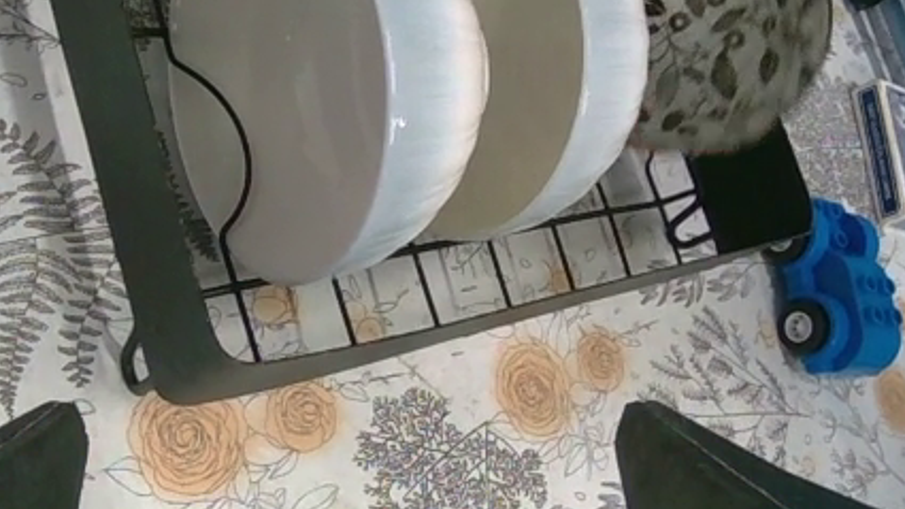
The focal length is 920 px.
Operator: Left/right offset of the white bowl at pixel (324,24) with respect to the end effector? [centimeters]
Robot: left by 1.0 centimetres
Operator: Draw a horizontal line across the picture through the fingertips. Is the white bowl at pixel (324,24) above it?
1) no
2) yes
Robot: 2)
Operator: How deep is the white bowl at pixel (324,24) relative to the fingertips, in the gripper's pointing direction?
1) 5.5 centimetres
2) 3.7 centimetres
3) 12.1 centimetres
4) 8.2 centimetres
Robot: 3)
